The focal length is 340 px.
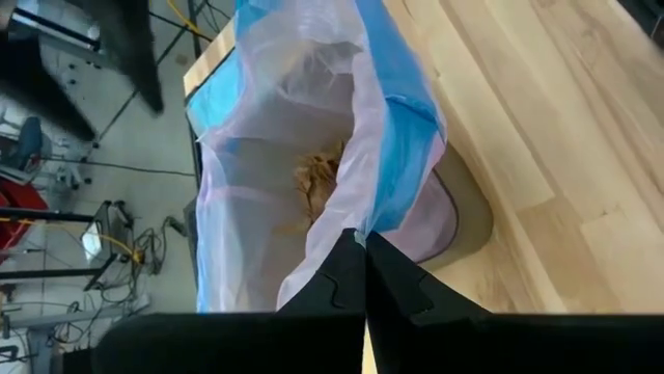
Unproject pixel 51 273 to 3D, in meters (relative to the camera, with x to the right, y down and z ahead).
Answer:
(-2.181, 0.643, 2.557)

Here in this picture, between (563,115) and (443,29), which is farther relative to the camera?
(443,29)

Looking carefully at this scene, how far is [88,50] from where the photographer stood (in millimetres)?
2582

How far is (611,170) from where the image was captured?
33.2cm

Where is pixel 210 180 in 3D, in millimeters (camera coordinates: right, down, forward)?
(-111, -9, 299)

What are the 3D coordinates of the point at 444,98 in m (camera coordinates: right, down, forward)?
(0.148, -0.124, 0.453)

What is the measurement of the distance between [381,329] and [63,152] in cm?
472.8

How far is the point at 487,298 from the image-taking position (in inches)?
15.07

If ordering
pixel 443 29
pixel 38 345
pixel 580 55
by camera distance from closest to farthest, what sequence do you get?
pixel 580 55 < pixel 443 29 < pixel 38 345

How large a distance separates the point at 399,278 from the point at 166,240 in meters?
2.66

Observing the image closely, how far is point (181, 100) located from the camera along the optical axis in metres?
2.58

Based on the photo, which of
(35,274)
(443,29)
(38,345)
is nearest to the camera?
(443,29)

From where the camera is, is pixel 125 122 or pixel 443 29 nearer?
pixel 443 29

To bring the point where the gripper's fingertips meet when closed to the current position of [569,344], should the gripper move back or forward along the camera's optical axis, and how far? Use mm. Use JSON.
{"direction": "back", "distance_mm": 74}

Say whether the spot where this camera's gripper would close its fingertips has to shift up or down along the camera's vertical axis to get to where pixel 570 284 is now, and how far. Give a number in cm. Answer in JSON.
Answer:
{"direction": "down", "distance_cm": 7.6}

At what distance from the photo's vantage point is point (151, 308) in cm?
238.0

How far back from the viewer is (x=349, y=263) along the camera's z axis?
8.0 cm

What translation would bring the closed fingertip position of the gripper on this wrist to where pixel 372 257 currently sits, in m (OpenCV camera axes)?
(0.000, -0.002, -0.025)

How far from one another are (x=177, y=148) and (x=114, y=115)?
1.38m

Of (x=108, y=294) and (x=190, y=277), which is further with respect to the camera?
(x=108, y=294)

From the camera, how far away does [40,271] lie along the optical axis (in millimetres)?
2519

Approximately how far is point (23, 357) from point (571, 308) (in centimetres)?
283.6

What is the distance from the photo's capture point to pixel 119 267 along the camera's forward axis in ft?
9.01

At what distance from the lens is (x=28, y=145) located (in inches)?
128.80

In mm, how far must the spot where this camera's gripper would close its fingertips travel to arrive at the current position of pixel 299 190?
217

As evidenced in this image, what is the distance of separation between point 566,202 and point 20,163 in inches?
171.16

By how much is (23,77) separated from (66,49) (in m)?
3.14
